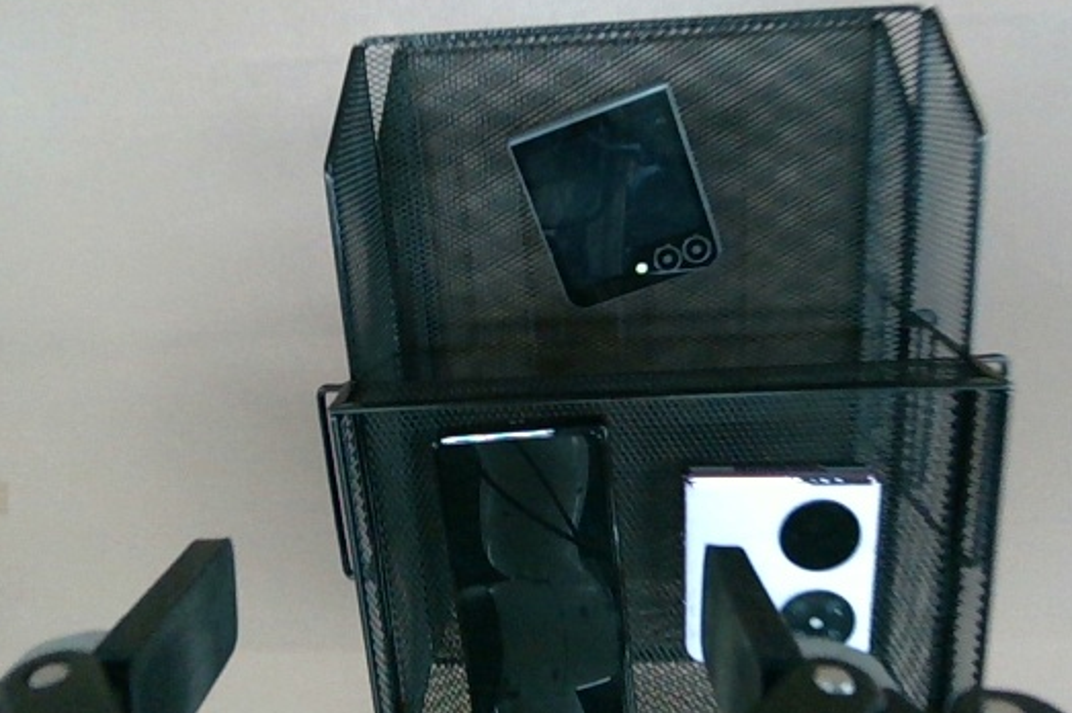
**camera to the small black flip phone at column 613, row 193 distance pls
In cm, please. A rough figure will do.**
about 35 cm

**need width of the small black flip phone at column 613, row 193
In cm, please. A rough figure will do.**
about 7 cm

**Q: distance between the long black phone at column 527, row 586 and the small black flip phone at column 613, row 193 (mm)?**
about 170 mm

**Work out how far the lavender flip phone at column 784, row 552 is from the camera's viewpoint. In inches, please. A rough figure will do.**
about 12 in

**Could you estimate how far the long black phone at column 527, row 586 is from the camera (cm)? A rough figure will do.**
about 33 cm

